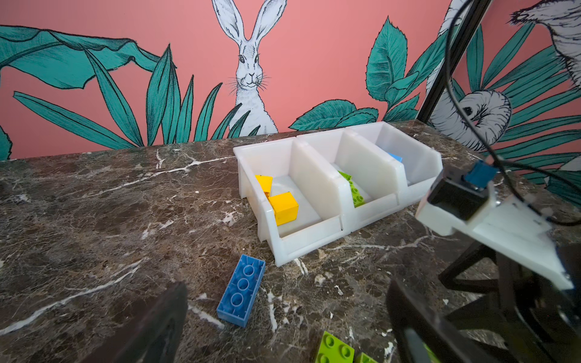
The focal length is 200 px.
From this photo, how wide is the blue brick at x=234, y=308?
Roughly 0.035 m.
